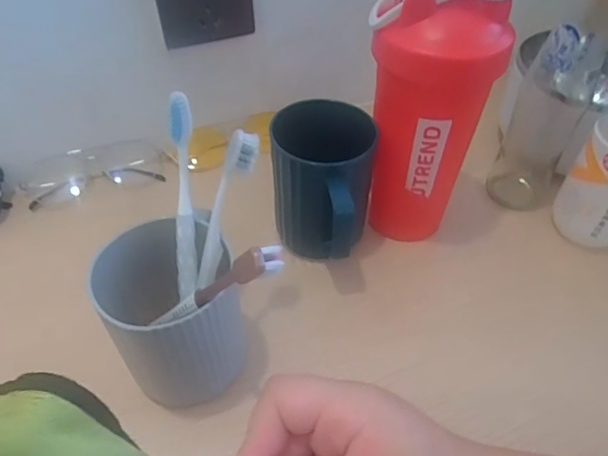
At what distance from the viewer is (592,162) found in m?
0.38

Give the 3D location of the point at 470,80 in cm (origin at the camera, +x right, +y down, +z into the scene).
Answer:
(10.9, -9.7, 31.4)

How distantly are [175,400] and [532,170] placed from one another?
0.38m

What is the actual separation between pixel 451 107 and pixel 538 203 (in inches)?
7.72

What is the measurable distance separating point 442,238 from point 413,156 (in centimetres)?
10.9

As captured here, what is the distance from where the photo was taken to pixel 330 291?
1.302 feet

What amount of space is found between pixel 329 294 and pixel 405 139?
0.14 metres

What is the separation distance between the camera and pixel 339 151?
377 millimetres

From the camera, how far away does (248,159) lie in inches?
10.82

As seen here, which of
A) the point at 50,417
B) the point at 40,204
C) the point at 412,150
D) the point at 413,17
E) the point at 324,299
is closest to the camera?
the point at 50,417

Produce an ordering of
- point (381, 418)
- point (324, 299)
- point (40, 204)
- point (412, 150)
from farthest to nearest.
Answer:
point (40, 204) → point (324, 299) → point (412, 150) → point (381, 418)

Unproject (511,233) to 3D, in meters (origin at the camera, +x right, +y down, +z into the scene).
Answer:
(0.194, 0.005, 0.444)

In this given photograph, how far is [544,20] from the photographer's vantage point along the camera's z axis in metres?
0.69

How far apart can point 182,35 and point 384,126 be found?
0.20 meters

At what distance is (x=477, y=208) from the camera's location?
1.495ft

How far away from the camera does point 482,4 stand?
0.981 ft

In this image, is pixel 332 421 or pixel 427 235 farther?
pixel 427 235

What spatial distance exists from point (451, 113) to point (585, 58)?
117 mm

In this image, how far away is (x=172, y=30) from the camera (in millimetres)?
422

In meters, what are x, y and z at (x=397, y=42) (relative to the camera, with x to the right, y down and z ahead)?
(0.060, -0.119, 0.308)

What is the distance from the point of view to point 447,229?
1.438 feet

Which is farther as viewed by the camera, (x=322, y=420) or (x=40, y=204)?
(x=40, y=204)

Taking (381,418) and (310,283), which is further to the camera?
(310,283)
